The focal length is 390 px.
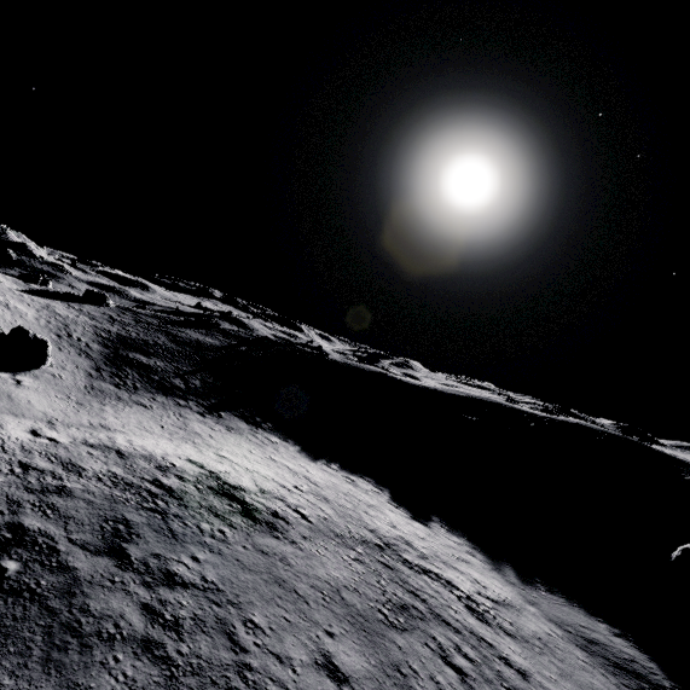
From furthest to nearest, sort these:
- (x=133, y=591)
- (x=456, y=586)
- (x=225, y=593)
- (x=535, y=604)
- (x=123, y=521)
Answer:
(x=535, y=604)
(x=456, y=586)
(x=123, y=521)
(x=225, y=593)
(x=133, y=591)

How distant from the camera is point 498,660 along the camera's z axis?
14.8 meters

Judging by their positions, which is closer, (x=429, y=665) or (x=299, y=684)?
(x=299, y=684)

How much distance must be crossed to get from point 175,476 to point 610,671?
22.0 metres

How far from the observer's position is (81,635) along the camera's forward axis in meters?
9.85

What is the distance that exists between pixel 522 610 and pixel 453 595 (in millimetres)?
4111

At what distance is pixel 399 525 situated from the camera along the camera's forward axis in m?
23.7

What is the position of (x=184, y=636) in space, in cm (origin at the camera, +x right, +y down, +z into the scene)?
(-471, 853, 1087)

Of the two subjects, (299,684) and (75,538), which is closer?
(299,684)

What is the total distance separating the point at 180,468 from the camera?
20.9 m

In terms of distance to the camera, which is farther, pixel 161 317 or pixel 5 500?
pixel 161 317

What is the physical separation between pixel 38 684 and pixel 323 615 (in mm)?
8321

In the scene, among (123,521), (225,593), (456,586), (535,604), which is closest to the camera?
(225,593)

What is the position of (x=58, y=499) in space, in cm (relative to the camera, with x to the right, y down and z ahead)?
(-1143, 621, 1478)

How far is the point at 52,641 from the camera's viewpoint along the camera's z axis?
9.45 meters

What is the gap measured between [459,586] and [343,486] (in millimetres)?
10029

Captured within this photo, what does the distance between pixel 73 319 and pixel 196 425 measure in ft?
73.8

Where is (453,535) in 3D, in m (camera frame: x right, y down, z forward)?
(7.04, 12.57, 25.23)

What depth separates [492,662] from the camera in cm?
1457

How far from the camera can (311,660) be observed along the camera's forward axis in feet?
38.1

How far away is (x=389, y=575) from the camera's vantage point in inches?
691

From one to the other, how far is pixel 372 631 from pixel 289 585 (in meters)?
3.40

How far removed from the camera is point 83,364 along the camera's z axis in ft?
106
